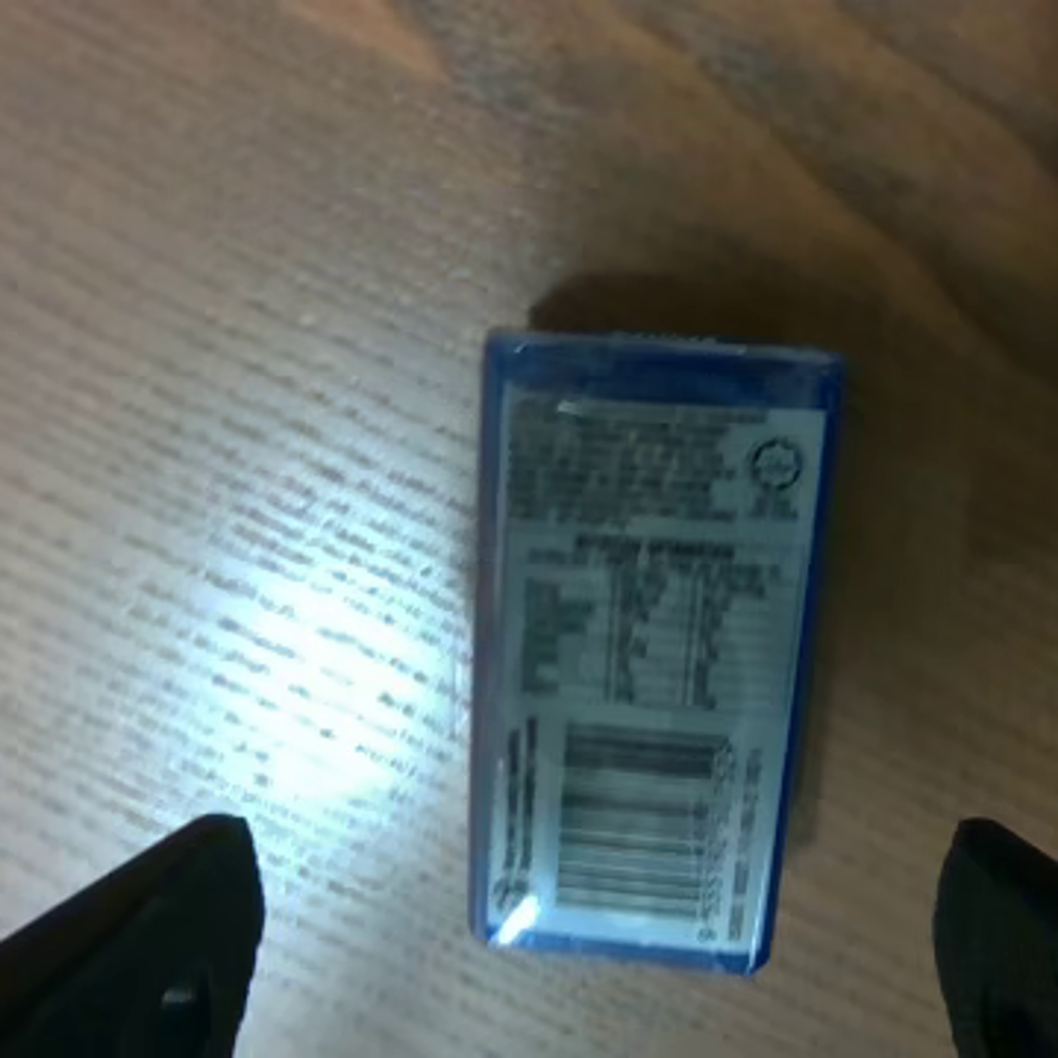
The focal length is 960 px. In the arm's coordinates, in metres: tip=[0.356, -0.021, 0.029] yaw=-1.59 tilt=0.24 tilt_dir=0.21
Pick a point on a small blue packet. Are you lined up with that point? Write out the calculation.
Small blue packet: pixel (653, 648)
Where the gripper would land: (589, 775)
Gap right in the image ≈ 0.008 m
Gap up in the image ≈ 0.016 m
Image right, in the arm's axes = (cos(yaw), sin(yaw)) = (cos(-1.59), sin(-1.59)) = (-0.019, -1.000)
Image up, in the arm's axes = (-sin(yaw), cos(yaw)) = (1.000, -0.019)
Move = gap right · image right + gap up · image up = 0.008 · (-0.019, -1.000) + 0.016 · (1.000, -0.019) = (0.016, -0.008) m
New position = tip + move = (0.356, -0.021) + (0.016, -0.008) = (0.372, -0.029) m
Length of the move = √(0.016² + (-0.008)²) = 0.018 m
Lined up (within 0.02 m)? 0.018 < 0.02, so yes
